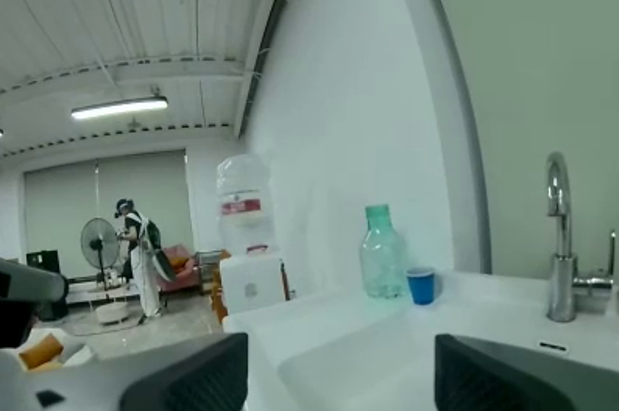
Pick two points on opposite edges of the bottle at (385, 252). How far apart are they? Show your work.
True span ≈ 11.6 cm
Edges: (360, 252), (406, 252)
Span in the image = 406 − 360 = 46 px
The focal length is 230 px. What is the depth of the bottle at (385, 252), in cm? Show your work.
Distance = focal length × true span / span in the image = 230 × 11.6 / 46 = 58.0 cm
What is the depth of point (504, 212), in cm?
52.4
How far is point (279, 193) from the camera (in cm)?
205.1
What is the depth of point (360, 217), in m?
0.91
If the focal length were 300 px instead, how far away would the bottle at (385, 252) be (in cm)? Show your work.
Distance = focal length × true span / span in the image = 300 × 11.6 / 46 = 75.7 cm
